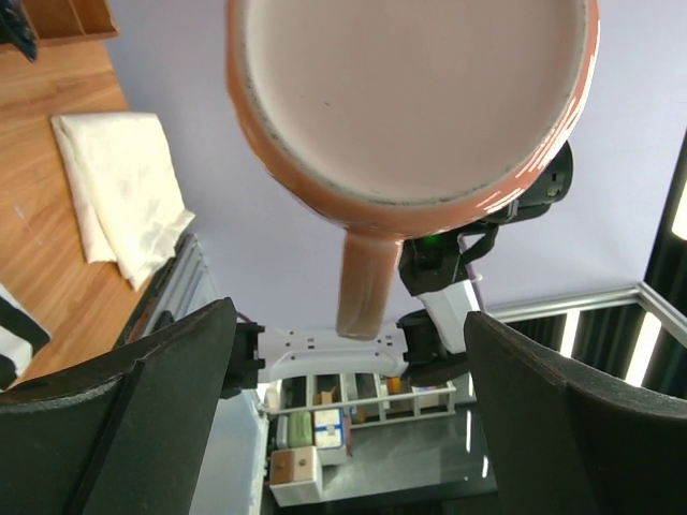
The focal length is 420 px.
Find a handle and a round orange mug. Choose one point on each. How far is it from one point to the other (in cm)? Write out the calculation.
Handle: at (370, 254), depth ≈ 10.3 cm
Round orange mug: at (406, 117), depth ≈ 8.8 cm
Difference across the image ≈ 2.9 cm
Depth difference = 10.3 − 8.8 = 1.5 cm
Distance = √(difference across the image² + depth difference²) = √(2.9² + 1.5²) = 3.3 cm
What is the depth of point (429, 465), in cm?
391.6
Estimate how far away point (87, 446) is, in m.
0.068
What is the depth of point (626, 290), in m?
0.914
